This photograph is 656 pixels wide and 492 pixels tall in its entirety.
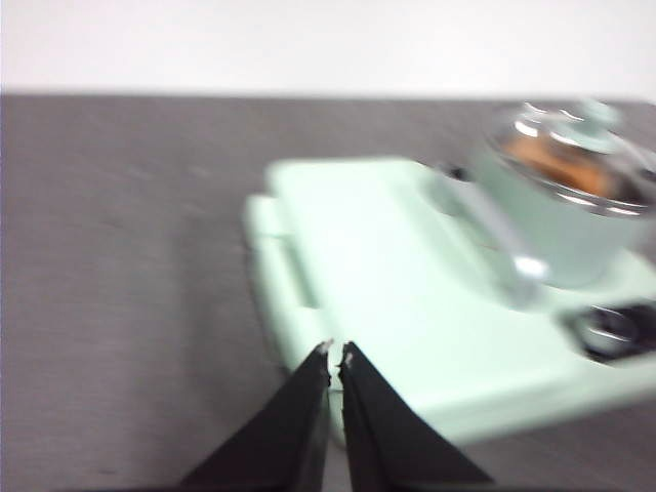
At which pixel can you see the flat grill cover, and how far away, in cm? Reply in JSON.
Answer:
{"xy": [379, 278], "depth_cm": 33.3}

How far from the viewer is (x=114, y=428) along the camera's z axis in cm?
31.3

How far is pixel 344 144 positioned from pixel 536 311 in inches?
15.18

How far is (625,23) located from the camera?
830 millimetres

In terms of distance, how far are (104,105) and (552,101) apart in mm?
740

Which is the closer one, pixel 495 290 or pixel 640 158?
pixel 495 290

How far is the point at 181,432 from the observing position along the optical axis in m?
0.319

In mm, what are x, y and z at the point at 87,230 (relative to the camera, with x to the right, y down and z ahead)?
(-237, -16, 447)

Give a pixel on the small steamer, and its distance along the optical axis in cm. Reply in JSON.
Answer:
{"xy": [559, 220], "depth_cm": 37.3}

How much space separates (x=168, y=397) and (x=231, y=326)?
7.5 centimetres

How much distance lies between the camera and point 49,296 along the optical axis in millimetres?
384

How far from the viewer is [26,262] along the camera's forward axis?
1.332ft

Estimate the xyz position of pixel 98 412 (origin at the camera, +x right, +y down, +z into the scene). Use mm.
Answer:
(-162, 114, 320)

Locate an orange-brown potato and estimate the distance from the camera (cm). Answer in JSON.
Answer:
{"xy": [559, 164], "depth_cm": 40.9}

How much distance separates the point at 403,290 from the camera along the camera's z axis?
0.326 m

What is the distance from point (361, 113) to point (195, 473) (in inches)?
27.21

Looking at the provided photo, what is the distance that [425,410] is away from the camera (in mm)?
266

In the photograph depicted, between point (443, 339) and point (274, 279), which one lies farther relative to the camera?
point (274, 279)

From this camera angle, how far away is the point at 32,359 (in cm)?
34.1

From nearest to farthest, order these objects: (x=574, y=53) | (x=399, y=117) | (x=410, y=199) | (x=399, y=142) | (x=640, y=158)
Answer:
(x=410, y=199), (x=640, y=158), (x=399, y=142), (x=399, y=117), (x=574, y=53)
